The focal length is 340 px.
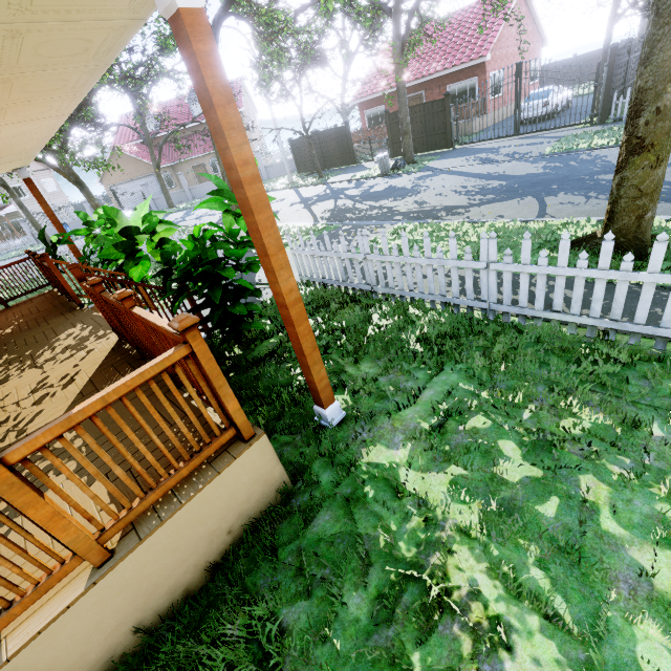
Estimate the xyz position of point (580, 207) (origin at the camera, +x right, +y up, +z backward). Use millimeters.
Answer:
(5481, 2876, -7512)

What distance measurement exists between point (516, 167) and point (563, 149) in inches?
83.9

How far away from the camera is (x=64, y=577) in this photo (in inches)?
74.5

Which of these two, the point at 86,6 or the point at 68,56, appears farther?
the point at 68,56

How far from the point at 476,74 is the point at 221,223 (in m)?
18.0

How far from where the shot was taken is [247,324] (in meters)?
4.55

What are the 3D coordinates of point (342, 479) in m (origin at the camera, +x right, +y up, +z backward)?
(0.06, -1.29, -3.00)

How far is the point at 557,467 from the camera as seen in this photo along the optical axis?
104 inches

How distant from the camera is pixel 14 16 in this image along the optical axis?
193 cm

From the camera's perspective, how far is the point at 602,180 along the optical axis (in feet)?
28.1

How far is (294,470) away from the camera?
307 centimetres

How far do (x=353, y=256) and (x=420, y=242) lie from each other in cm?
285

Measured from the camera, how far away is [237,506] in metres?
2.60

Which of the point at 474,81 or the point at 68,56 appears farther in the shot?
the point at 474,81

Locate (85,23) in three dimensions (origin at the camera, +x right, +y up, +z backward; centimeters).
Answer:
(-168, 209, -225)

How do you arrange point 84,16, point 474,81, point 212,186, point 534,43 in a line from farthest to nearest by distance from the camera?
point 212,186
point 534,43
point 474,81
point 84,16

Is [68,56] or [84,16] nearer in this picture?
[84,16]

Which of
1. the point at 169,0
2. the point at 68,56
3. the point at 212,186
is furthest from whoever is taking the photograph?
the point at 212,186

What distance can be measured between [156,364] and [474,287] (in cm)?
488

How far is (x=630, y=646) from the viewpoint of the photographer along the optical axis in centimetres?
176

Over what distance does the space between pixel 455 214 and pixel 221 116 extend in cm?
845

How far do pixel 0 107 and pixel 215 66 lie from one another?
309 centimetres

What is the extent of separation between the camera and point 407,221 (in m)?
9.86
